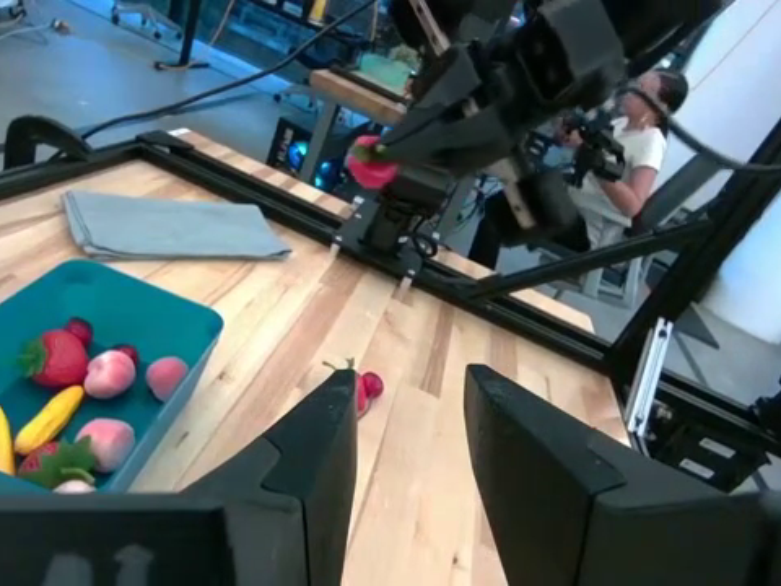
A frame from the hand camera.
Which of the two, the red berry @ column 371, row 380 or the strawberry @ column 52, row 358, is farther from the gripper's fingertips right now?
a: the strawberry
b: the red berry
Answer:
b
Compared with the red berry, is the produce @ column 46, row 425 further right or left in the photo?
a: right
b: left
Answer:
b
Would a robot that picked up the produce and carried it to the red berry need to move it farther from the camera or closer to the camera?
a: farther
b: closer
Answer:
a
